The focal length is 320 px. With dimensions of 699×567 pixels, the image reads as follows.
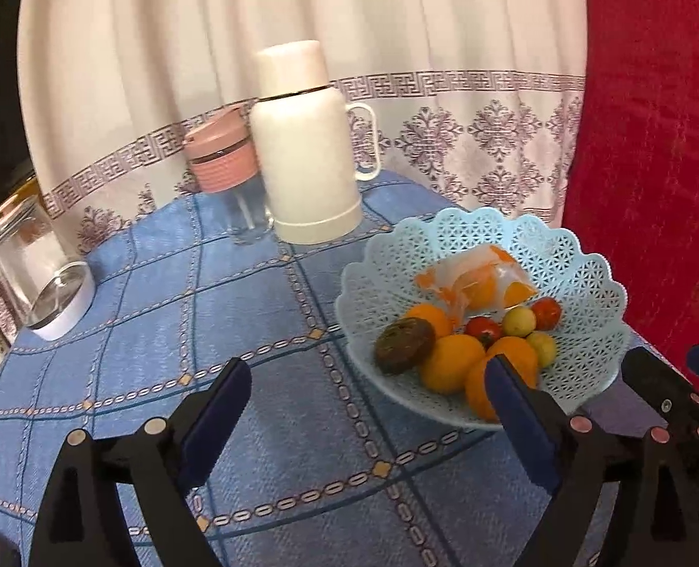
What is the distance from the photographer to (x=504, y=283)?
210 mm

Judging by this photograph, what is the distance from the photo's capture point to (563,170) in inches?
31.33

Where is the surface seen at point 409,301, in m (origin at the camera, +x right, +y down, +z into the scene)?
(0.051, 0.015, 0.266)

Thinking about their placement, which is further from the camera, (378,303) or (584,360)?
(378,303)

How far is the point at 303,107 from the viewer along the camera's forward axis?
30.0 cm

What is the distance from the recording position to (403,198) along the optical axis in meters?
0.448

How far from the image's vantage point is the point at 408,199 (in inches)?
17.60

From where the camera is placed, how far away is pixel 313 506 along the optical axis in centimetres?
15.4

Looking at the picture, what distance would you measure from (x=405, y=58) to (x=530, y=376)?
539 mm

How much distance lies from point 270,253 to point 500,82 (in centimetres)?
60.0

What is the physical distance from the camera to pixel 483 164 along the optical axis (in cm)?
66.2

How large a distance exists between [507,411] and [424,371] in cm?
10.0

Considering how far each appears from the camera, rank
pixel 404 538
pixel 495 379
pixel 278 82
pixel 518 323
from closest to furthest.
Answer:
pixel 495 379
pixel 404 538
pixel 518 323
pixel 278 82

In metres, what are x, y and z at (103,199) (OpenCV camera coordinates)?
(-0.468, -0.150, 0.450)

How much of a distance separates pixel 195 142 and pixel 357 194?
0.214 m

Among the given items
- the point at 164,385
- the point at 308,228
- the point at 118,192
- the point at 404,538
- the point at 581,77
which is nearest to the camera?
the point at 404,538

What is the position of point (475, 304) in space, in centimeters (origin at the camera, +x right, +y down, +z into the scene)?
(9.2, 1.6, 21.8)

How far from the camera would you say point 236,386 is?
0.328 feet

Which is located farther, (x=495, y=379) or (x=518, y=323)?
(x=518, y=323)

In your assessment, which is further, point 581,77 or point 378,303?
point 581,77

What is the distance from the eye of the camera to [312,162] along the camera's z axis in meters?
0.338

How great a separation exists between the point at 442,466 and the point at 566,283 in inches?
7.14

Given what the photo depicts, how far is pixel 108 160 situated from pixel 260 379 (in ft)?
1.677
